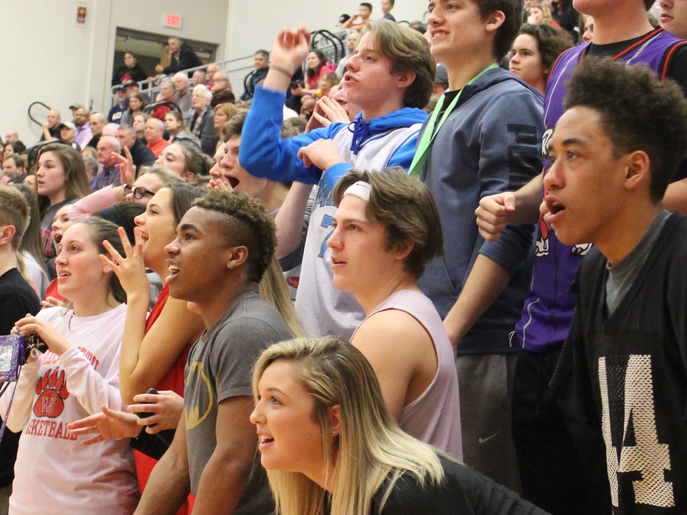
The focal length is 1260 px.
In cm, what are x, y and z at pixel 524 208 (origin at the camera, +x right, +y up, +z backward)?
(40, 11, -274)

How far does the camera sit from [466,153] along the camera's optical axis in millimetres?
2989

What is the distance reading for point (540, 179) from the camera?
2726mm

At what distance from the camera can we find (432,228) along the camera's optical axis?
2.69 meters

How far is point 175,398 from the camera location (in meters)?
3.21

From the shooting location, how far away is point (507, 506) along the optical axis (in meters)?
2.26

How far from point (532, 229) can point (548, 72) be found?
135 cm

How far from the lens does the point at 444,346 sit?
253 cm

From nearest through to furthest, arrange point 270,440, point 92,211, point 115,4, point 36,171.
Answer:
point 270,440, point 92,211, point 36,171, point 115,4

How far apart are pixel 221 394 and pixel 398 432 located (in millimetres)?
664

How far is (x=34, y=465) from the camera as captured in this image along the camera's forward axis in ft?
11.3

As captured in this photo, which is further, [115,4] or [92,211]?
[115,4]

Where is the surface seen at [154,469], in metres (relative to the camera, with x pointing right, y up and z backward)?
(-0.46, -0.53, -3.14)

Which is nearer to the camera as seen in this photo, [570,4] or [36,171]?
[36,171]

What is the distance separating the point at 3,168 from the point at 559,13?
19.4ft

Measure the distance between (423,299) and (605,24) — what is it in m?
0.78

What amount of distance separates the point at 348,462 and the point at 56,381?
1.51m

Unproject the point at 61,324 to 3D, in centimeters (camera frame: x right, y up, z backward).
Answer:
(-82, -20, -373)

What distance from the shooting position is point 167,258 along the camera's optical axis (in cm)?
321

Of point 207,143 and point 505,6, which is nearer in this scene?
point 505,6

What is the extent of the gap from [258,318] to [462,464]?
734mm

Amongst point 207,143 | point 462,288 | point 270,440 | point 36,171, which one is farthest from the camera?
point 207,143

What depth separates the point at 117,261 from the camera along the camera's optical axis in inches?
135
